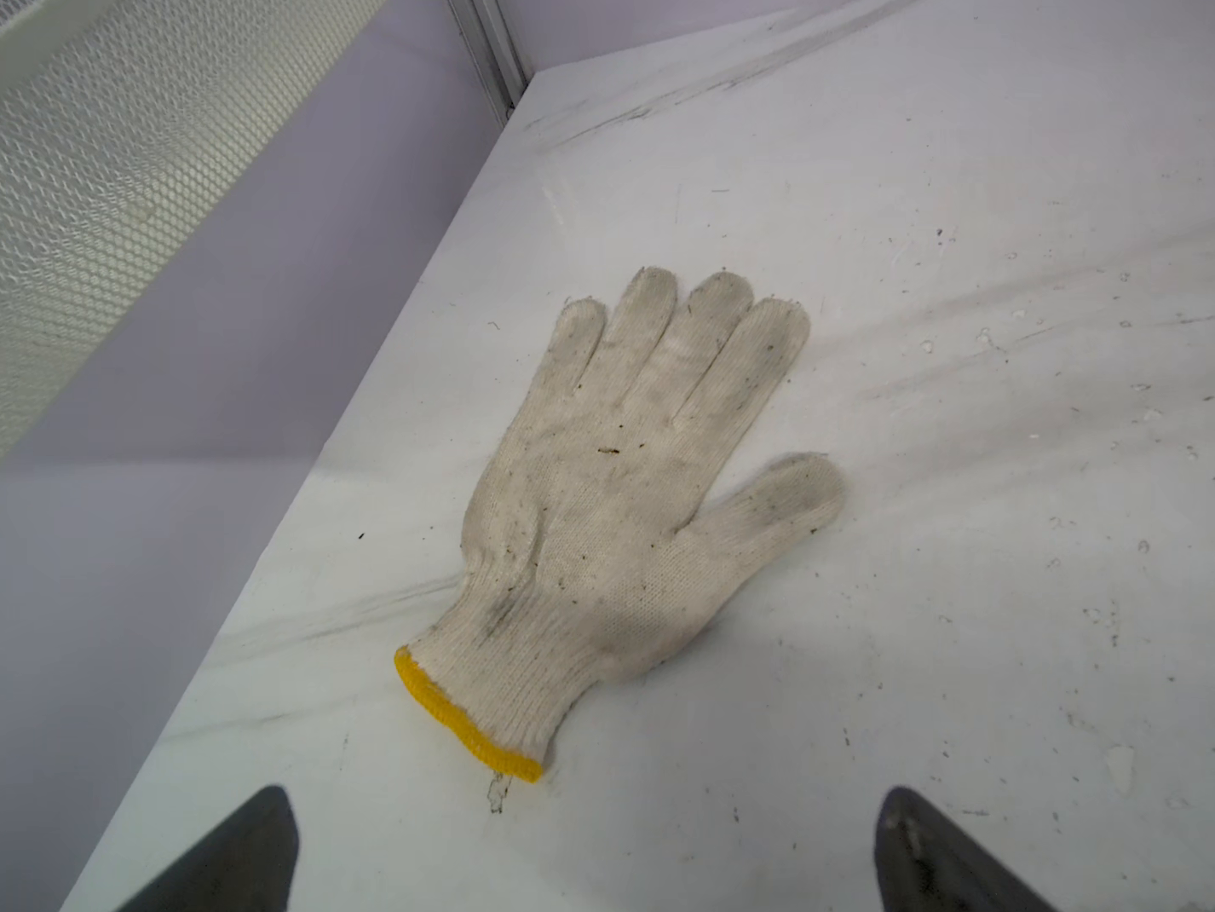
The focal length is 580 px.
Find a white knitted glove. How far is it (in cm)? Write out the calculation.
Location: (620, 524)
Edge pixels: (401, 675), (808, 317)
Size in the image = sqrt((808 - 401)^2 + (675 - 317)^2) = 542 px
Physical size ≈ 21.7 cm
Depth = focal length * physical size / size in the image = 580 * 21.7 / 542 = 23.2 cm
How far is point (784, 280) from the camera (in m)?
0.268
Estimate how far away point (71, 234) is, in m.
0.143
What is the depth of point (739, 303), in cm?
26.6
